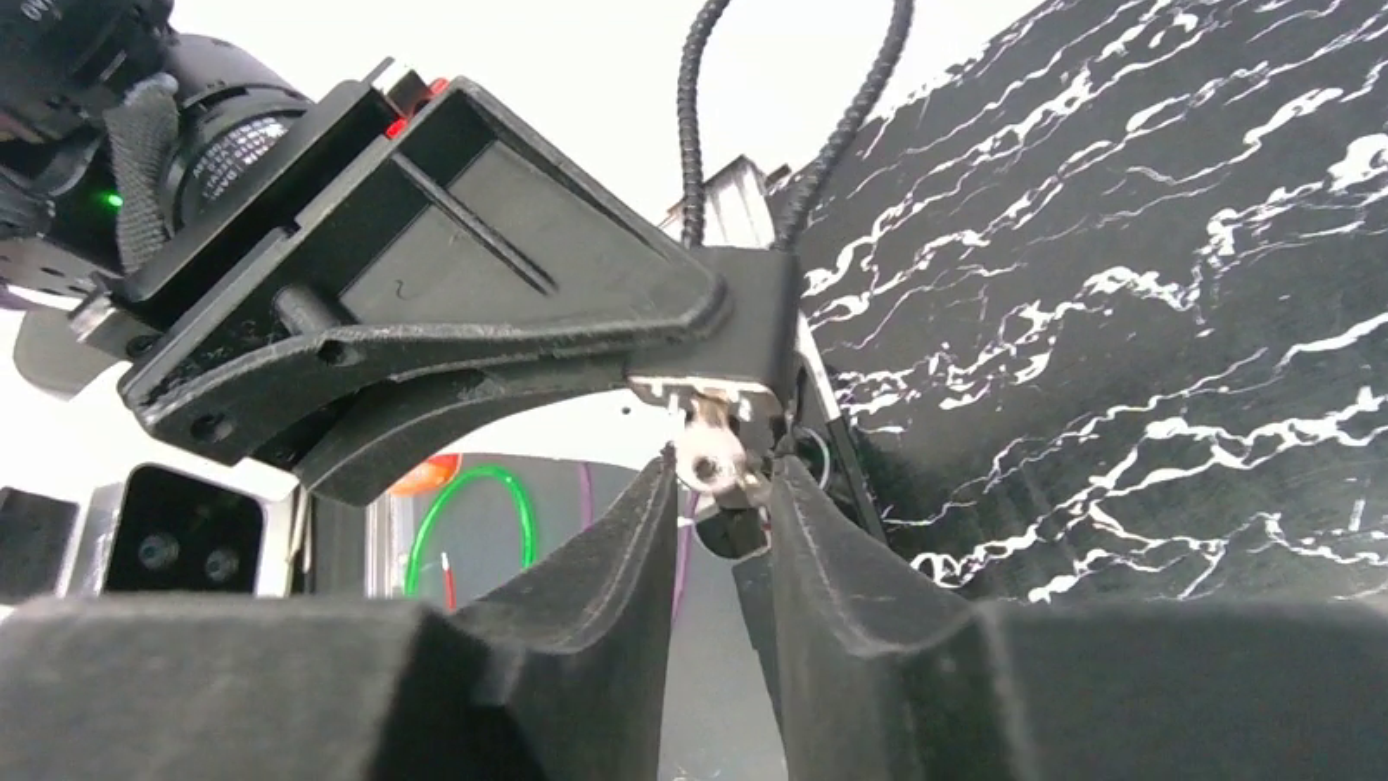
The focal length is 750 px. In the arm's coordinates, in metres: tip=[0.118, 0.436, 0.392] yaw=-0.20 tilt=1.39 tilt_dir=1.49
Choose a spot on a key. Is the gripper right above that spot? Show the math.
Key: pixel (709, 450)
Where the gripper would land: (724, 469)
Gap right in the picture ≈ -0.002 m
Gap up in the picture ≈ 0.004 m
Picture right, in the arm's axes = (cos(yaw), sin(yaw)) = (cos(-0.20), sin(-0.20)) = (0.980, -0.199)
Picture up, in the arm's axes = (-sin(yaw), cos(yaw)) = (0.199, 0.980)
Move = gap right × picture right + gap up × picture up = -0.002 × (0.980, -0.199) + 0.004 × (0.199, 0.980) = (-0.001, 0.004) m
Goal = tip + move = (0.118, 0.436) + (-0.001, 0.004) = (0.117, 0.440) m
Distance to move = √((-0.001)² + 0.004²) = 0.004 m
Lined up (within 0.02 m)? 0.004 < 0.02, so yes
